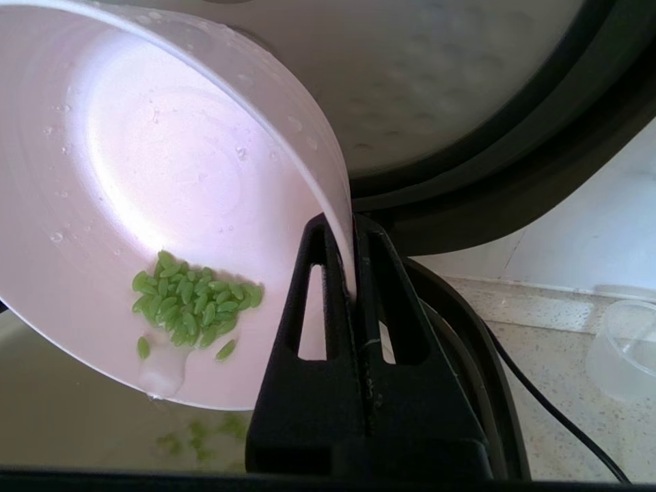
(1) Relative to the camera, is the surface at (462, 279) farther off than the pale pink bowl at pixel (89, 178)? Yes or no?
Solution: yes
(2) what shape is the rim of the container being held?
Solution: round, like a circle
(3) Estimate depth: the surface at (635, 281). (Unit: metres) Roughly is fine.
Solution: 0.43
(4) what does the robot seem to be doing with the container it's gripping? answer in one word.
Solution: pouring
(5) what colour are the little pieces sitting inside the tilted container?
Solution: they're green.
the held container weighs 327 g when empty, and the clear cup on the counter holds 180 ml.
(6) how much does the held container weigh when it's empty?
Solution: 327 g
